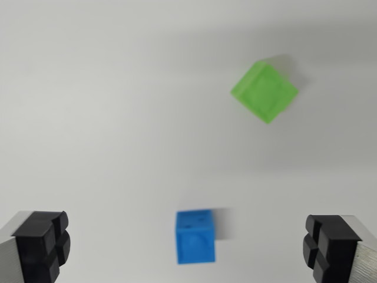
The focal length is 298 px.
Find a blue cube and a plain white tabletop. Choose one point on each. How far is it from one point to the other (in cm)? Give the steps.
Blue cube: at (195, 236), depth ≈ 40.8 cm
Plain white tabletop: at (106, 117), depth ≈ 41.4 cm
Difference in the image plane ≈ 20.4 cm
Depth difference = 41.4 - 40.8 = 0.6 cm
Distance = √(difference in the image plane² + depth difference²) = √(20.4² + 0.6²) = 20.4 cm
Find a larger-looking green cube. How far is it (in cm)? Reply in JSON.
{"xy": [265, 92], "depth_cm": 36.2}
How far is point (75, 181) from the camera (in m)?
0.438
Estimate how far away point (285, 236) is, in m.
0.471
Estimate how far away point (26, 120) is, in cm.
41.2
